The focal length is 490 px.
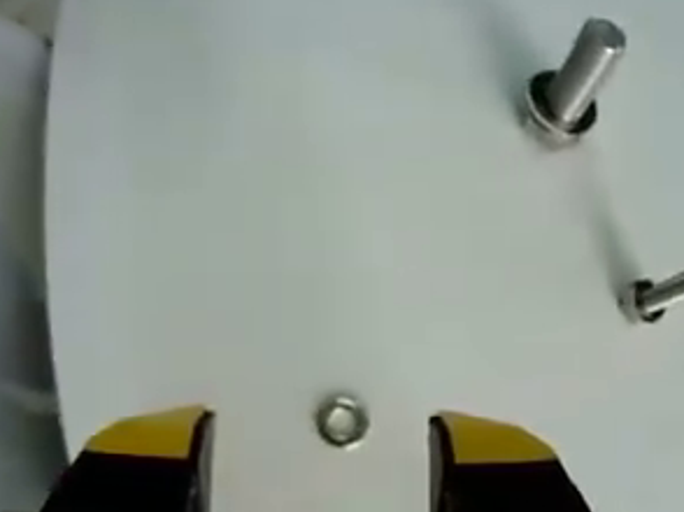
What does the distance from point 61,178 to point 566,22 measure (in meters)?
0.28

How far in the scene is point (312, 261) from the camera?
0.644 ft

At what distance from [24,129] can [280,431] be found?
205 mm

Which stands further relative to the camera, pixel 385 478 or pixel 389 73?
pixel 389 73

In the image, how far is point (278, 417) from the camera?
17.8cm

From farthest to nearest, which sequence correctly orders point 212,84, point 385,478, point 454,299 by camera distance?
point 212,84 → point 454,299 → point 385,478

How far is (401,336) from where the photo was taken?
18.7cm

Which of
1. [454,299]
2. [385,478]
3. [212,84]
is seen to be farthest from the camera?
[212,84]

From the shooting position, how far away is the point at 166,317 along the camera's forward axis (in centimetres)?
18.9

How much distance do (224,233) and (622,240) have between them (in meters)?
0.17

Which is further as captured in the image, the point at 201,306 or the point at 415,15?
the point at 415,15

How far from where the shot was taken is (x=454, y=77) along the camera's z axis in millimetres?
222

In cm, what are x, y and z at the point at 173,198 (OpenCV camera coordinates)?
(-7.3, -2.4, 20.4)

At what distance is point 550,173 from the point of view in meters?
0.21

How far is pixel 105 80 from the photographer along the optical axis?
0.737 ft

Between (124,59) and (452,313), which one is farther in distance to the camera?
(124,59)

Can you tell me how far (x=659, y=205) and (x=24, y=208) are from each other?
0.31 meters

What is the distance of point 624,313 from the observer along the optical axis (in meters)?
0.19

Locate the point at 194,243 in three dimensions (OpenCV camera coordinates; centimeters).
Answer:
(-6.1, -0.5, 19.8)

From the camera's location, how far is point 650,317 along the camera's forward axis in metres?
0.18

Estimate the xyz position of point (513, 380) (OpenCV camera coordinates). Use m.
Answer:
(0.067, 0.049, 0.182)

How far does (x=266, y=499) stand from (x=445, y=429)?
103 mm

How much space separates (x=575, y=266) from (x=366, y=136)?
10.8cm
